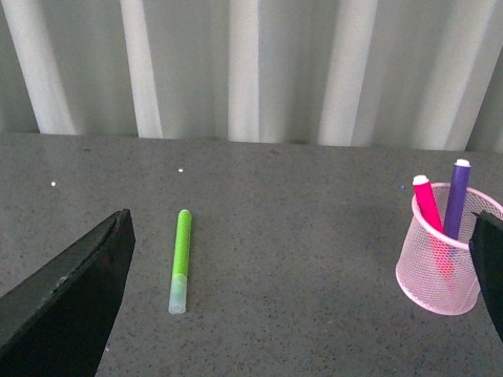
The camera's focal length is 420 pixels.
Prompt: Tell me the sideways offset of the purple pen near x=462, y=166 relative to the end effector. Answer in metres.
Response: 0.183 right

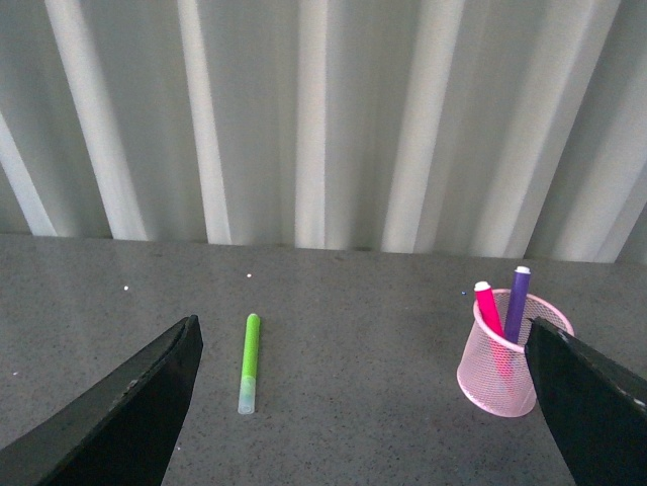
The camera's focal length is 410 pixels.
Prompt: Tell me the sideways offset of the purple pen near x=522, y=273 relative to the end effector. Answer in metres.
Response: 0.187 right

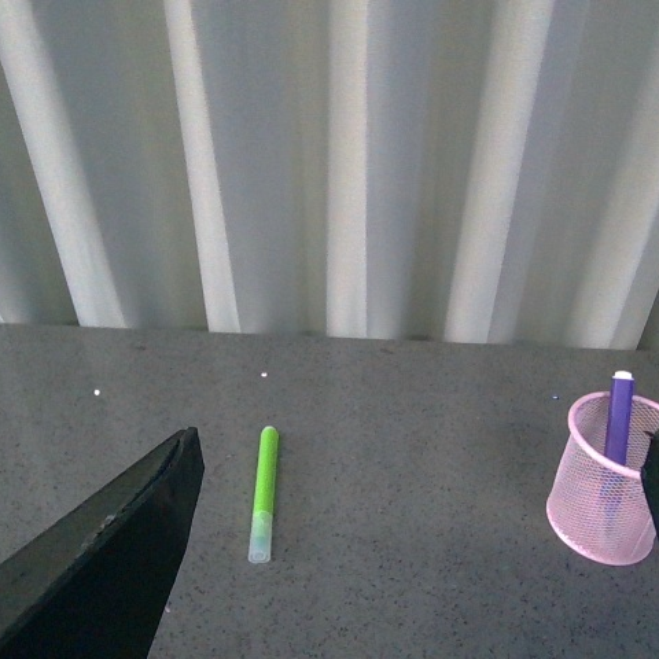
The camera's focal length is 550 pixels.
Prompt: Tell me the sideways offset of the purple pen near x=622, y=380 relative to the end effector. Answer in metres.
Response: 0.181 right

